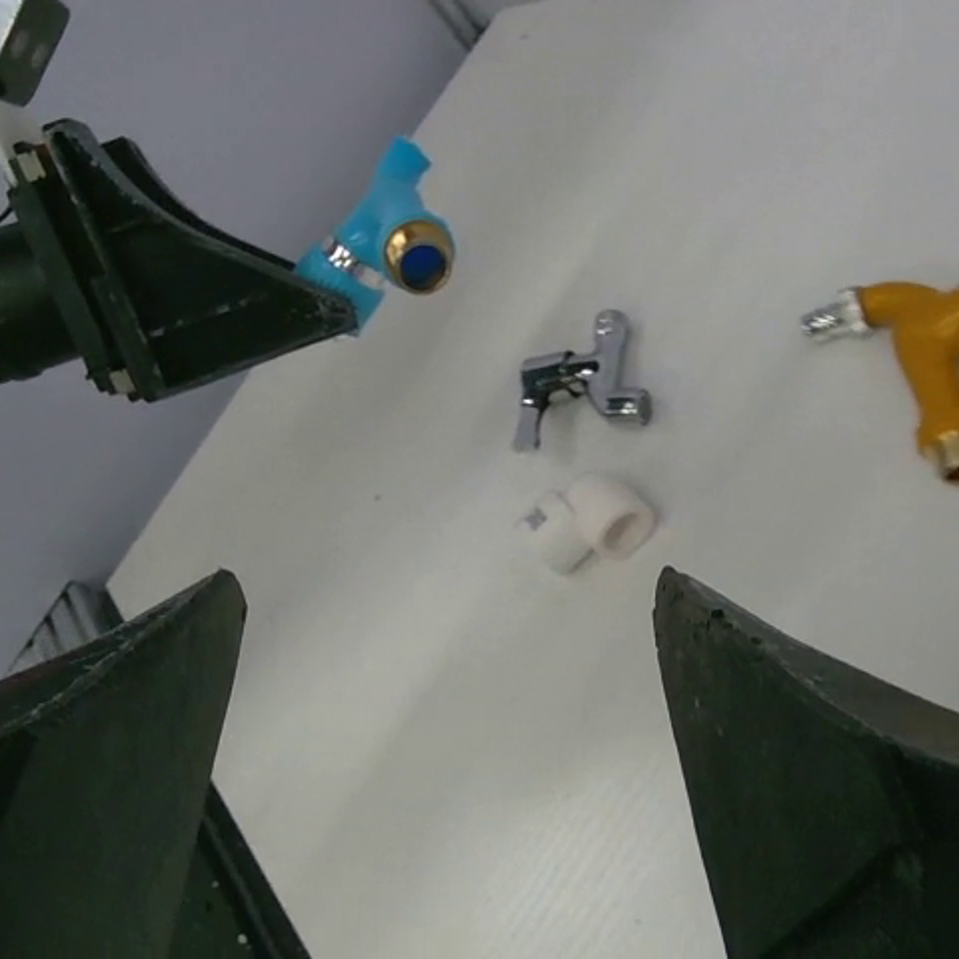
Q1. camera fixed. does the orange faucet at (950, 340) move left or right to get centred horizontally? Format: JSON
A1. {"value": "left"}

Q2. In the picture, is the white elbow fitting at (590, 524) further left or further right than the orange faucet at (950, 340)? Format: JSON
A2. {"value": "left"}

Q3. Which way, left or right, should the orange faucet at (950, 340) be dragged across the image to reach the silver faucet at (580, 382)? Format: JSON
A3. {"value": "left"}

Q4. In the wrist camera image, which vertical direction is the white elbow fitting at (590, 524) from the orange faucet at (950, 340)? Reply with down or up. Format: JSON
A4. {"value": "down"}

